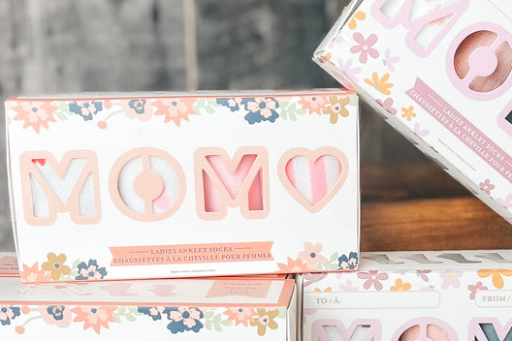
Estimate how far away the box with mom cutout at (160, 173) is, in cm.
62.2
